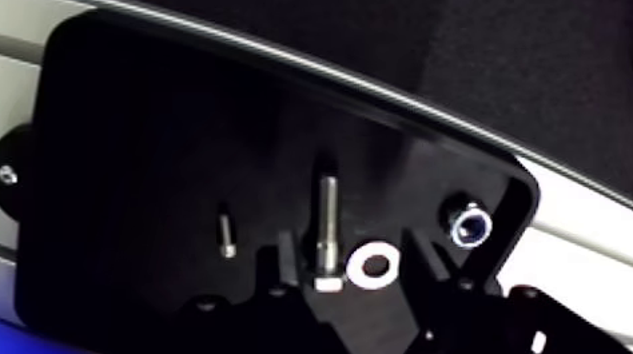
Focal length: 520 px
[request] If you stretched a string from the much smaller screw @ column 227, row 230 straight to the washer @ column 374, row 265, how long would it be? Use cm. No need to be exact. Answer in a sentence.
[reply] Measured in 3D, the distance from the much smaller screw @ column 227, row 230 to the washer @ column 374, row 265 is 7 cm.
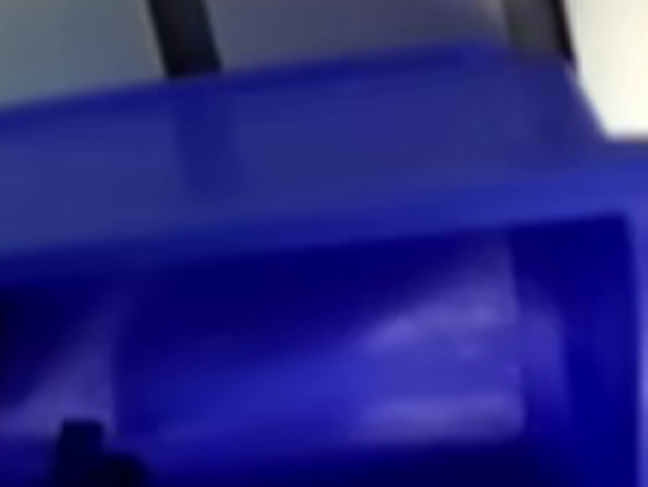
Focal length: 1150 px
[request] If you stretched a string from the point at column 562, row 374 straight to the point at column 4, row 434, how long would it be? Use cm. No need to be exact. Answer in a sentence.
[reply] Measured in 3D, the distance from the point at column 562, row 374 to the point at column 4, row 434 is 9 cm.
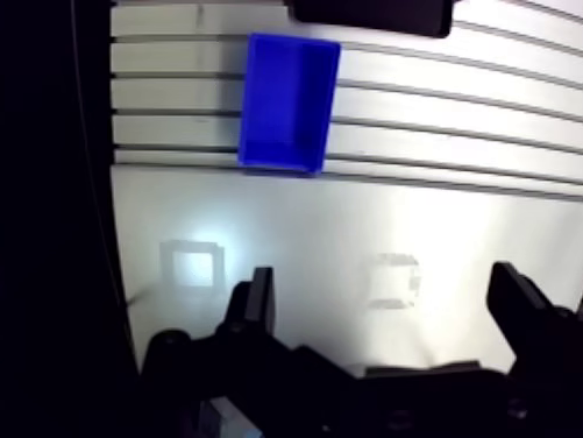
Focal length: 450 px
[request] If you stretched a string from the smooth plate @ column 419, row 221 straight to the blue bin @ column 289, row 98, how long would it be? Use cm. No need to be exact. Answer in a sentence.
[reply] Measured in 3D, the distance from the smooth plate @ column 419, row 221 to the blue bin @ column 289, row 98 is 25 cm.
